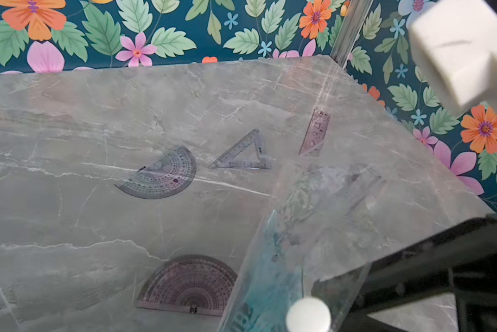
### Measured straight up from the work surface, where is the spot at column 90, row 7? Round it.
About 7 cm

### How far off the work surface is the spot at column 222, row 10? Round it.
About 8 cm

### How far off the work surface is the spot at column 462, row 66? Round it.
About 27 cm

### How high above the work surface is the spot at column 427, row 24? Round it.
About 28 cm

